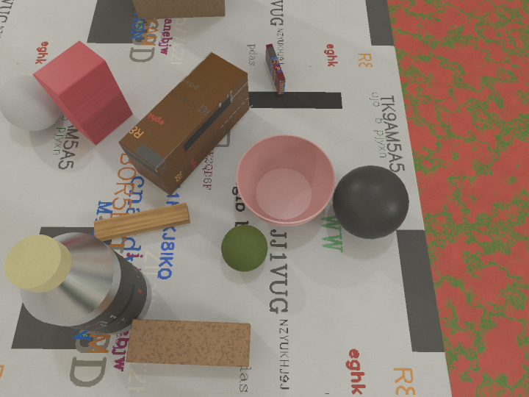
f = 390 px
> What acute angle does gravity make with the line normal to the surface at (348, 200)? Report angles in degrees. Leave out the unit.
50
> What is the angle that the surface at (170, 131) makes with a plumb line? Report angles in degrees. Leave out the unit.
90
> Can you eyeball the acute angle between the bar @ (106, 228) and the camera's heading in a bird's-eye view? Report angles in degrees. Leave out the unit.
77
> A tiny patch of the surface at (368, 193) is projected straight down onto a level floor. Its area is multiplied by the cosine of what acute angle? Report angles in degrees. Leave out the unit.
21
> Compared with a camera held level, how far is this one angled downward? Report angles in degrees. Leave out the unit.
67
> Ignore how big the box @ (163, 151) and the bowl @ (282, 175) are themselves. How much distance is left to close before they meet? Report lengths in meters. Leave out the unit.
0.044
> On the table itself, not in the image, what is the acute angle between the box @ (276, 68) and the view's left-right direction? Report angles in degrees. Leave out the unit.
74
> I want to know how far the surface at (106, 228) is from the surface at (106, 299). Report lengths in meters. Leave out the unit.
0.116
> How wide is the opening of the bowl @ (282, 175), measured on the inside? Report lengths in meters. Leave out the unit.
0.084
